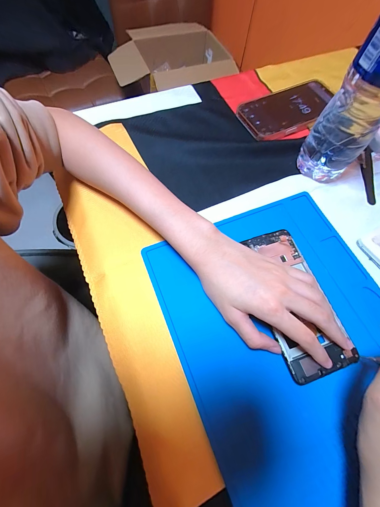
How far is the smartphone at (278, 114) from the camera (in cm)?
35.3
